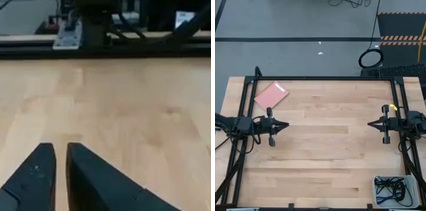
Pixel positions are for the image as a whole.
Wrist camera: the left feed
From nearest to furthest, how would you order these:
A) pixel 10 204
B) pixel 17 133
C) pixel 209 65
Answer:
pixel 10 204
pixel 17 133
pixel 209 65

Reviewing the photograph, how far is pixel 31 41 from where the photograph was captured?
2.491 ft

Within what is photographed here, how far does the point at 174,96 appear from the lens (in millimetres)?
556

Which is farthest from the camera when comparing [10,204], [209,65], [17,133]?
[209,65]

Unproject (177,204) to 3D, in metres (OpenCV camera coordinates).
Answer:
(0.063, 0.090, 0.347)

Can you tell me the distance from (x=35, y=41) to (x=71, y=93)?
0.246 meters

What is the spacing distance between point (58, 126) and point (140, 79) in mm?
198

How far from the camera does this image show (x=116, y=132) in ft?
1.515

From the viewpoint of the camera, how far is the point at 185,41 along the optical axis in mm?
731

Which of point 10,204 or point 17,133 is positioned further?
point 17,133

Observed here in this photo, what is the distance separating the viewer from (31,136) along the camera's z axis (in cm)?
44.4

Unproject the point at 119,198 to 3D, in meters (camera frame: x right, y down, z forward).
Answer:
(0.003, 0.018, 0.074)

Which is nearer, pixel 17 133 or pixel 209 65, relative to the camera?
pixel 17 133

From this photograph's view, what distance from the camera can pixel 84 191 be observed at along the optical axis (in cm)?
8.5

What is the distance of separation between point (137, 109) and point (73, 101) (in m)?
0.094

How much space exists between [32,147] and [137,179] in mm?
129

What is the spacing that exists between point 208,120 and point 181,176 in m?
0.129

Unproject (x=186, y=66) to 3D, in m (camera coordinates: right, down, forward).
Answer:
(0.136, -0.068, 0.673)

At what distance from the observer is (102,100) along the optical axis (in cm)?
54.5

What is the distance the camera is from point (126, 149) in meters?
0.426

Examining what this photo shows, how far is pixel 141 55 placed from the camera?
2.342 ft

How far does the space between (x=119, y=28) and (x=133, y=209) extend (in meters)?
0.716
